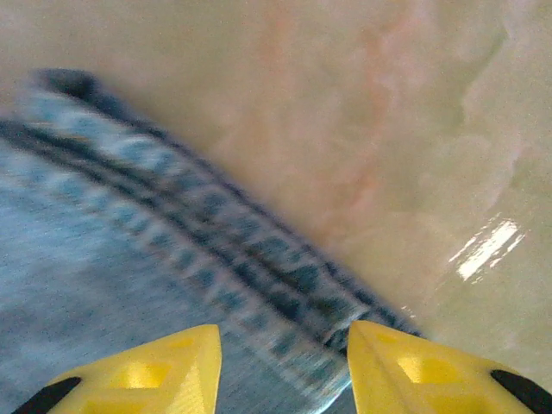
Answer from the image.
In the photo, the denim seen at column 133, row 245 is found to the left of the gripper.
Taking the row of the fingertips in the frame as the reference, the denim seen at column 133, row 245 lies above it.
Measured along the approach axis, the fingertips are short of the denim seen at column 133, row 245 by 0.038 m.
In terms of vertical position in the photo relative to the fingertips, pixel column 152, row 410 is further down.
